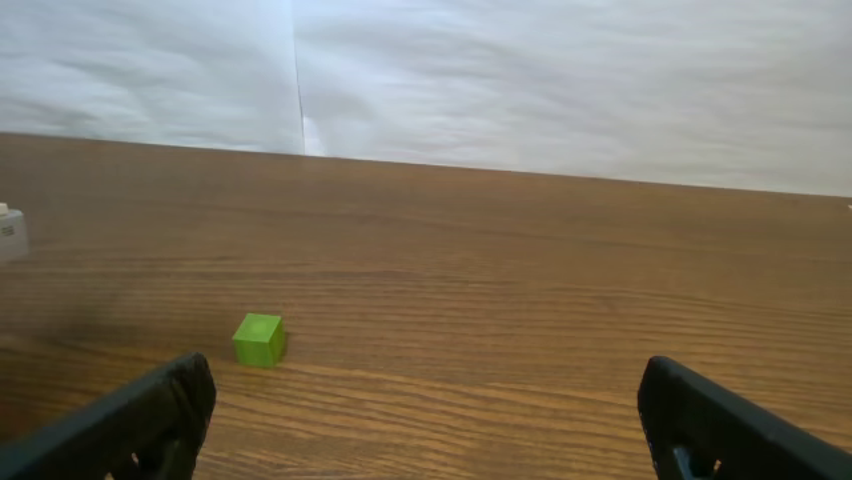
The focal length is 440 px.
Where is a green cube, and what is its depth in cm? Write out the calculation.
Location: (258, 338)
Edge pixels: (256, 366), (261, 314)
Span in pixels = sqrt((261 - 256)**2 + (366 - 314)**2) = 52 px
Actual span ~ 3.7 cm
Distance from the camera = focal length * actual span / span in pixels = 440 * 3.7 / 52 = 31.3 cm
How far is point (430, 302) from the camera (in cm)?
38.3
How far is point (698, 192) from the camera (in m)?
0.601
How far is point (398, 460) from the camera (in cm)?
26.1
